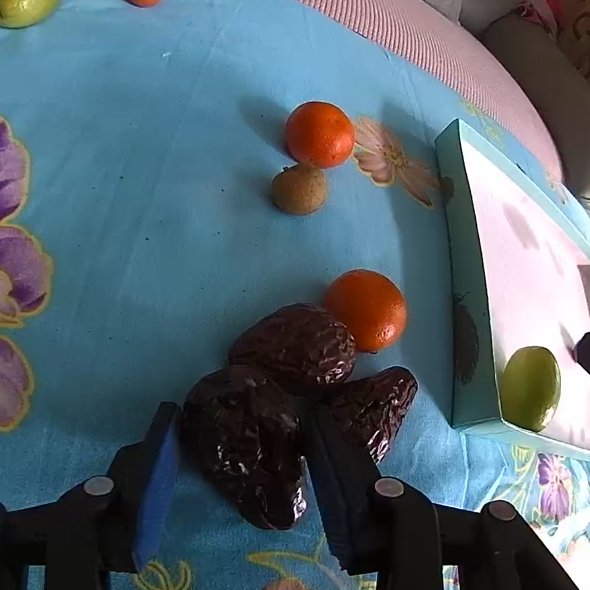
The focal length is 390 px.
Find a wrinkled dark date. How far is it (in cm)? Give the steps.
Location: (301, 343)
Edges: (254, 325), (351, 371)
Span in pixels = √((351 − 254)² + (371 − 325)²) = 107 px
Real span ≈ 3.9 cm
Depth = focal length × real span / span in pixels = 390 × 3.9 / 107 = 14.2 cm
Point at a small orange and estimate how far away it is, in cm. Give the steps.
Location: (367, 302)
Edges: (344, 273), (394, 340)
Span in pixels = √((394 − 344)² + (340 − 273)²) = 84 px
Real span ≈ 3.5 cm
Depth = focal length × real span / span in pixels = 390 × 3.5 / 84 = 16.2 cm
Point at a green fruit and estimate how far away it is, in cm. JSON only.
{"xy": [529, 383], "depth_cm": 16.9}
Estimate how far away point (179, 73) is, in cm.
19.6
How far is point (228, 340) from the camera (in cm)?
14.6
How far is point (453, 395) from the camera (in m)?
0.18
